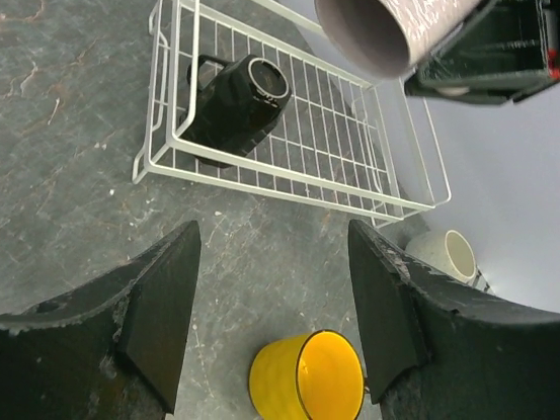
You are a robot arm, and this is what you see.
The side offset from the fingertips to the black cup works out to 0.030 meters left.
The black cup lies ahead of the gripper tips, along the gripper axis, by 0.208 meters.
